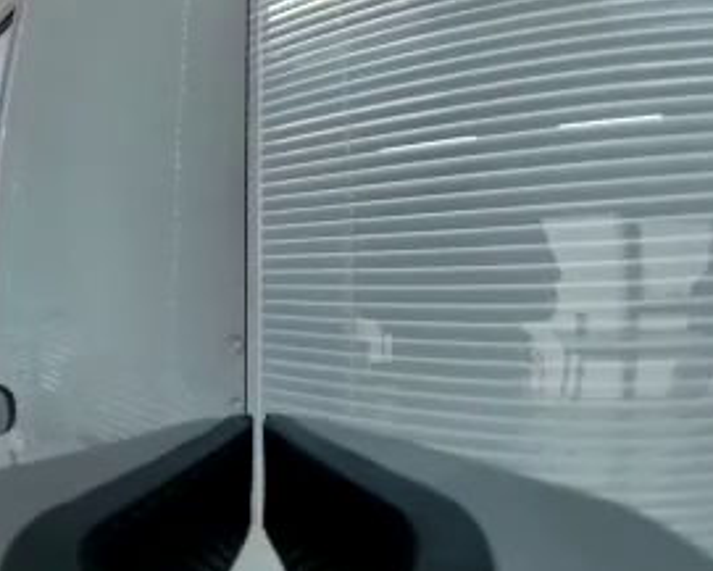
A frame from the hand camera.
point x=561, y=196 camera depth: 436 mm
point x=9, y=222 range from camera: 883 mm
point x=522, y=311 distance from lens: 462 mm
closer to viewer point x=30, y=22 vs point x=306, y=1: point x=306, y=1
